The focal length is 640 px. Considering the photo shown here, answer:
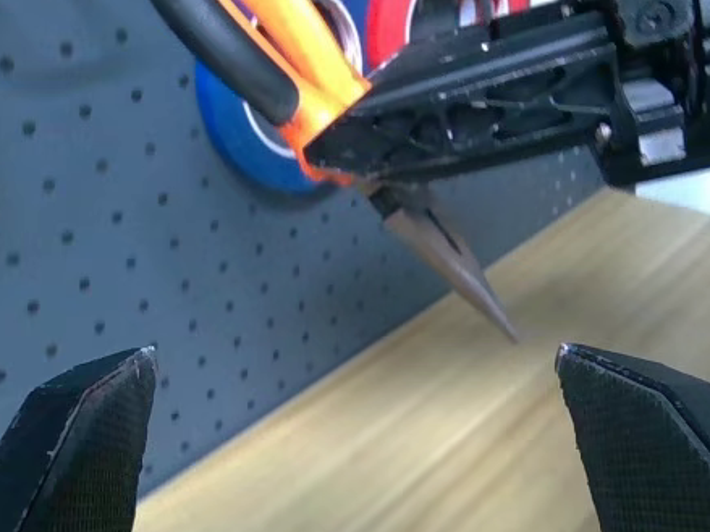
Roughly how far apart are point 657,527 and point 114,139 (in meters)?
0.253

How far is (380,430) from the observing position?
0.381 m

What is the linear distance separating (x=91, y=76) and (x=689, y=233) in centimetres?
50.0

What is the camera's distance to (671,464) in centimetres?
7.6

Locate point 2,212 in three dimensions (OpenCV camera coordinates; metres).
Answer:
(-0.142, -0.022, 0.246)

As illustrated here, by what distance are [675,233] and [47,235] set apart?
1.653 feet

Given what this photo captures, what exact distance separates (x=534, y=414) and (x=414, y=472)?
0.283ft

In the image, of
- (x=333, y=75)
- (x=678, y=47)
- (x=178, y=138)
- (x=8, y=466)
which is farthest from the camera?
(x=178, y=138)

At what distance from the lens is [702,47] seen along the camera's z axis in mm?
138

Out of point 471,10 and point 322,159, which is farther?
point 471,10

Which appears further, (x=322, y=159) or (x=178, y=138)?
(x=178, y=138)

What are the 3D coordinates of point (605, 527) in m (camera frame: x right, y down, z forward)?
(0.036, 0.038, 0.093)

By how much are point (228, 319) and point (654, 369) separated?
284 millimetres

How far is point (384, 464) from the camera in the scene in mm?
357

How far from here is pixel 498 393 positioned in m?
0.404

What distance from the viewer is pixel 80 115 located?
258 mm

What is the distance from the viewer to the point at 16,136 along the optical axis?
24.3 cm

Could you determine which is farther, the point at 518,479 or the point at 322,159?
the point at 518,479

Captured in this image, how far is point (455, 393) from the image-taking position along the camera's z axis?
1.329 feet

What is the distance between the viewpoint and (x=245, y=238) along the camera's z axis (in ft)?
1.112

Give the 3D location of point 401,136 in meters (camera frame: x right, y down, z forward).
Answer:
(0.011, -0.030, 0.153)

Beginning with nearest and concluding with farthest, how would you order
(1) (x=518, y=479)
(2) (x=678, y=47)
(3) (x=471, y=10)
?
(2) (x=678, y=47) → (1) (x=518, y=479) → (3) (x=471, y=10)

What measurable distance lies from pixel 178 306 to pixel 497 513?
0.196m
